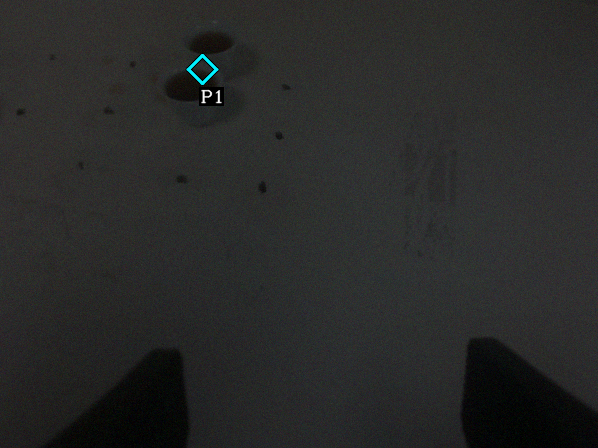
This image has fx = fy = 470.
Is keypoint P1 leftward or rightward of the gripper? Left
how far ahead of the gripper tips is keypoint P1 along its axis 40.1cm
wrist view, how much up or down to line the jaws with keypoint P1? Up: 4.0cm
